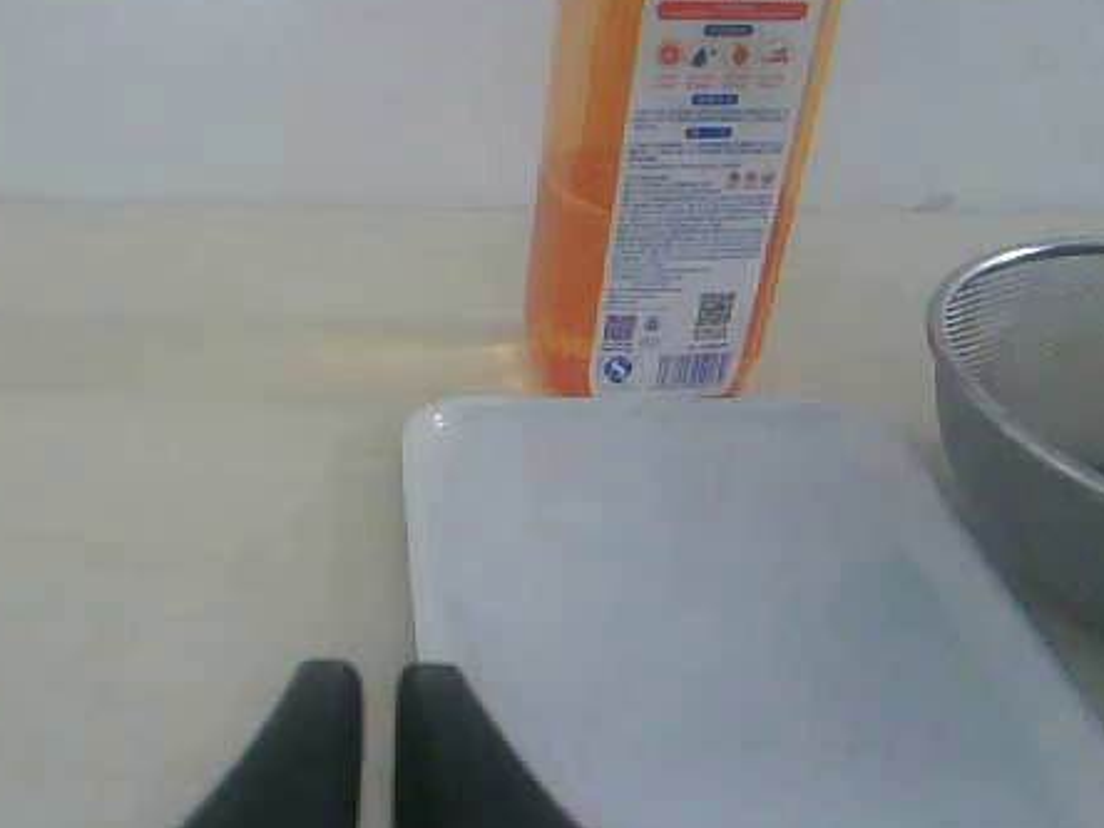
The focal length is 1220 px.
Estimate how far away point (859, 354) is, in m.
0.54
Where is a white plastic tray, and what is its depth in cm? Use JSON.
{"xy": [727, 615], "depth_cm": 38.8}
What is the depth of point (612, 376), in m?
0.48
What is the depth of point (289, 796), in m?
0.09
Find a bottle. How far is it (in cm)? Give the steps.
Location: (692, 48)
Edge pixels: (546, 141), (801, 170)
Apparent span = sqrt((801 - 546)^2 + (170 - 141)^2) = 257 px
True span ≈ 9.0 cm
Distance = focal length * true span / apparent span = 1220 * 9.0 / 257 = 42.7 cm
